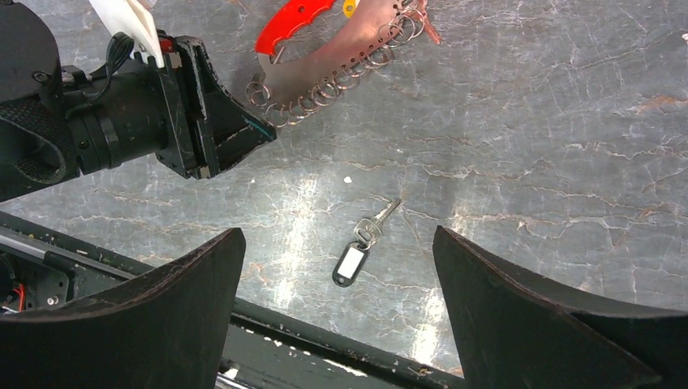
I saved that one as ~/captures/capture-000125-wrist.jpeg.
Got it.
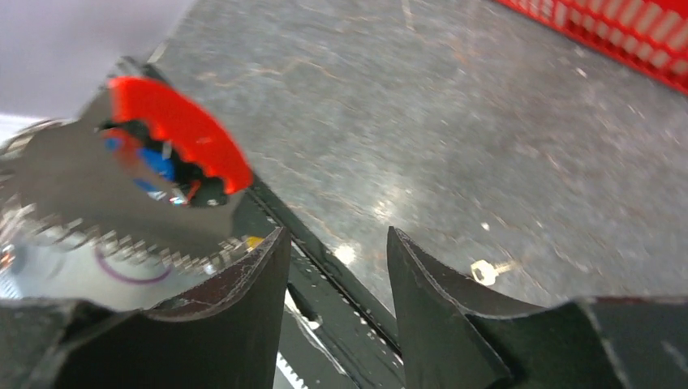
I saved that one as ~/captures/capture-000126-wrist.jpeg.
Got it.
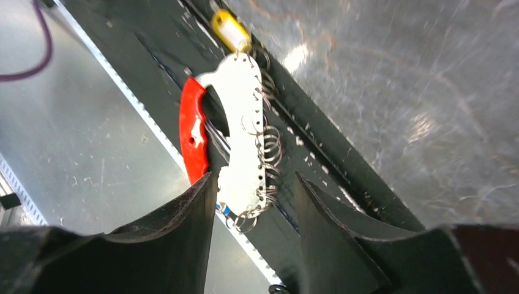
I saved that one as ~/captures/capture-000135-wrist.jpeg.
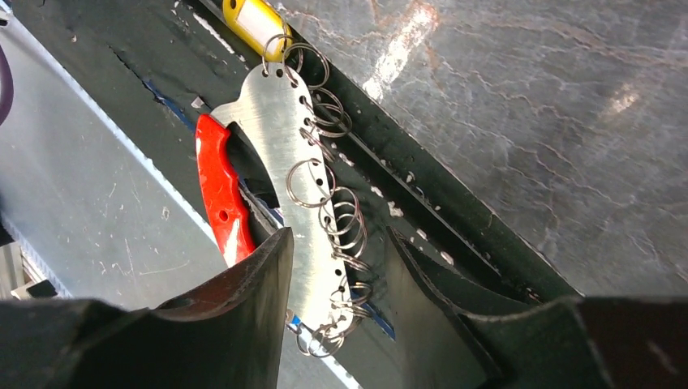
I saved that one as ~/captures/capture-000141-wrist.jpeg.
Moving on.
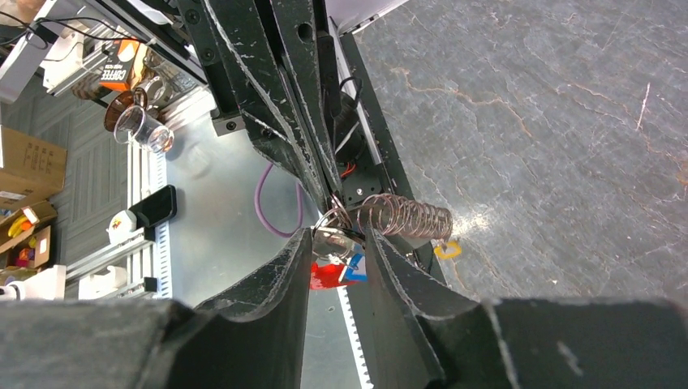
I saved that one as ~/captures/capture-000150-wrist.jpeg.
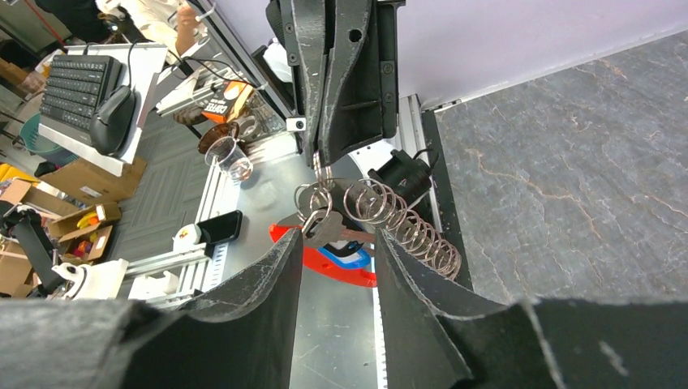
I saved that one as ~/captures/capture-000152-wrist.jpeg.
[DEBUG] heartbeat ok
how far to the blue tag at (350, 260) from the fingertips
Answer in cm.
I'd put it at 6.9 cm.
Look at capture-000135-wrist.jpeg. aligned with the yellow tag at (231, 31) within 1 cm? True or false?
False.
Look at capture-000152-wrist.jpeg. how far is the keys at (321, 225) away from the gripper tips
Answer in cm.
That's about 2.9 cm.
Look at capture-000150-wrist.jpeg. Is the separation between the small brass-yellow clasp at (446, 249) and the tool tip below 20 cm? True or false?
False.
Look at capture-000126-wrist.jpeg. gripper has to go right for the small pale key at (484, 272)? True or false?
True.
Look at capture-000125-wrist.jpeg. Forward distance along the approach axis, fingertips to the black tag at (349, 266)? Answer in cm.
Something like 7.7 cm.
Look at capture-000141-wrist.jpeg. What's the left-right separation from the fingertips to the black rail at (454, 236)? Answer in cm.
Around 5.6 cm to the right.
